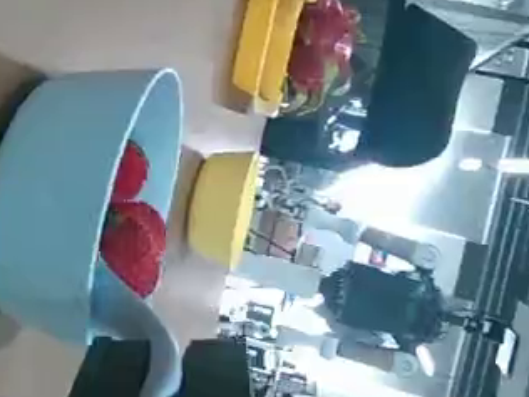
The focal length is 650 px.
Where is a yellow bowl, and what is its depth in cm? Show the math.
Position in the image: (223, 198)
Edges: (214, 260), (228, 152)
Size in pixels = √((228 - 214)² + (260 - 152)²) = 109 px
Real size ≈ 10.0 cm
Distance = focal length × real size / size in pixels = 650 × 10.0 / 109 = 59.6 cm
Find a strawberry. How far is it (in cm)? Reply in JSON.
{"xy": [133, 237], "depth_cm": 25.0}
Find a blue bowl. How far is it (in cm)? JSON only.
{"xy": [69, 131], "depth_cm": 21.0}
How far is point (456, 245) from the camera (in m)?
6.872
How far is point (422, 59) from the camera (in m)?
1.575
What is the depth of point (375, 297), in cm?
246.5
